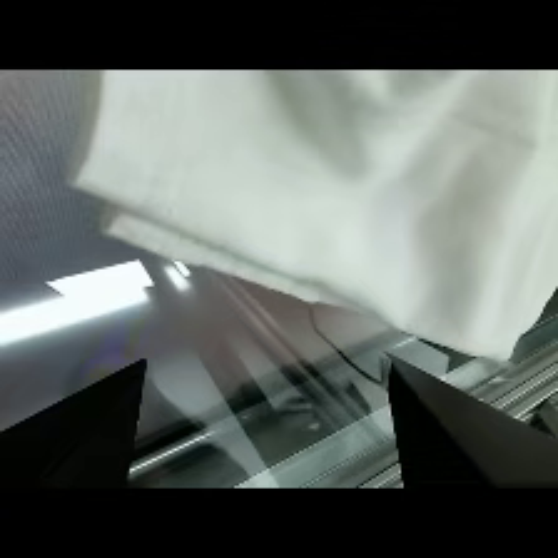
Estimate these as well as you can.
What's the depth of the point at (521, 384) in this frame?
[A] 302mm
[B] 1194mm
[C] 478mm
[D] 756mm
[C] 478mm
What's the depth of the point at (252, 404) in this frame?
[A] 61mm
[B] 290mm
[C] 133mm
[C] 133mm
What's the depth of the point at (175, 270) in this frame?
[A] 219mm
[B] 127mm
[A] 219mm
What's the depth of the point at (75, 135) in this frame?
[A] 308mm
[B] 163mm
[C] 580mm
[B] 163mm
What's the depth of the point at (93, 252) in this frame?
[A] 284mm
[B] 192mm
[B] 192mm
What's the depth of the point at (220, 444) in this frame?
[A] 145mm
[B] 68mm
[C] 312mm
[C] 312mm
